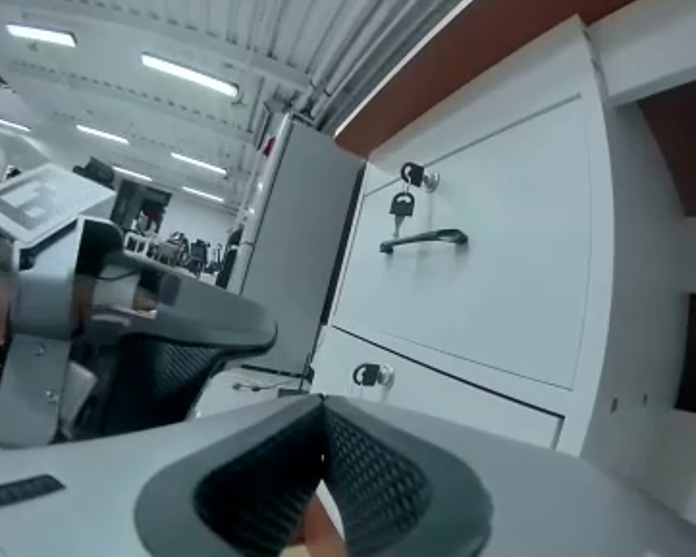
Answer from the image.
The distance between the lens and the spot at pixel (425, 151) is 29.2 cm.
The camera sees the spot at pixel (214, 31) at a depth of 233.1 cm.
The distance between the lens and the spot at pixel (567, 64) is 14.6 cm.
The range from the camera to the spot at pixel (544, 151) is 16.2 cm.
